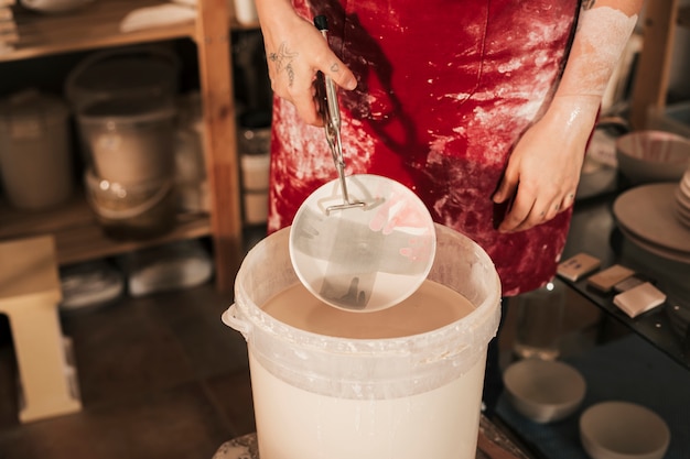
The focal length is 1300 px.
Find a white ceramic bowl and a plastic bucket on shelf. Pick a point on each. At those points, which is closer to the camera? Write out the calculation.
White ceramic bowl: at (543, 389), depth ≈ 230.9 cm
Plastic bucket on shelf: at (124, 76), depth ≈ 272.0 cm
Depths: 230.9 < 272.0
Closer to the camera: white ceramic bowl
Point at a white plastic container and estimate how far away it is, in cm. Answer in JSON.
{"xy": [130, 139], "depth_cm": 259.3}
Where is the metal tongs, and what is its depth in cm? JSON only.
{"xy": [332, 123], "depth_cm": 162.0}
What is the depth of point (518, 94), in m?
1.756
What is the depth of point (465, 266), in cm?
162.7
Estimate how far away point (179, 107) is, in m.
2.703
